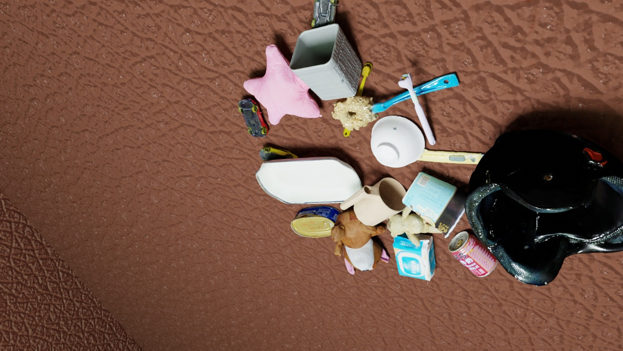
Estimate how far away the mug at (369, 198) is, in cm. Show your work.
Opposite edges: (343, 210), (396, 179)
True size across the view ≈ 14.1 cm
Size in the image = √((396 - 343)² + (210 - 179)²) = 61 px
Focal length ≈ 450 px
Depth = focal length · true size / size in the image = 450 · 14.1 / 61 = 104.0 cm
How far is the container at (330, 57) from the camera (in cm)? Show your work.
Opposite edges: (326, 25), (326, 100)
True size across the view ≈ 14.1 cm
Size in the image = 100 - 25 = 75 px
Depth = focal length · true size / size in the image = 450 · 14.1 / 75 = 84.6 cm
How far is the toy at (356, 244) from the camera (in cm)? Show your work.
Opposite edges: (351, 207), (351, 274)
True size across the view ≈ 17.2 cm
Size in the image = 274 - 207 = 67 px
Depth = focal length · true size / size in the image = 450 · 17.2 / 67 = 115.5 cm
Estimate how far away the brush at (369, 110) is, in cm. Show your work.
Opposite edges: (334, 118), (458, 79)
True size across the view ≈ 25.2 cm
Size in the image = √((458 - 334)² + (118 - 79)²) = 130 px
Depth = focal length · true size / size in the image = 450 · 25.2 / 130 = 87.2 cm
